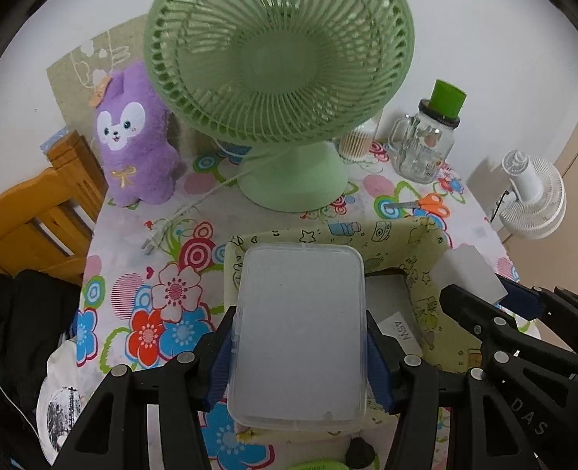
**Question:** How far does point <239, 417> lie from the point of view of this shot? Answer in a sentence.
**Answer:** The estimated depth of point <239, 417> from the camera is 7.3cm.

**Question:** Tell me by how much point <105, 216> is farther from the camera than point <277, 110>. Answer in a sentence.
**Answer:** Point <105, 216> is farther from the camera than point <277, 110> by 15.4cm.

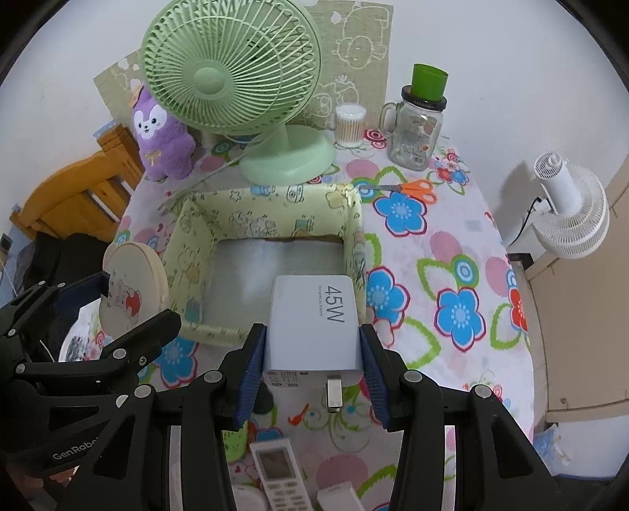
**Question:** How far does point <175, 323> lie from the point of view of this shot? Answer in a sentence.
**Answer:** The estimated depth of point <175, 323> from the camera is 11.8cm.

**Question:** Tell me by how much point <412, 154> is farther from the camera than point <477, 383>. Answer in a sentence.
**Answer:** Point <412, 154> is farther from the camera than point <477, 383> by 12.2cm.

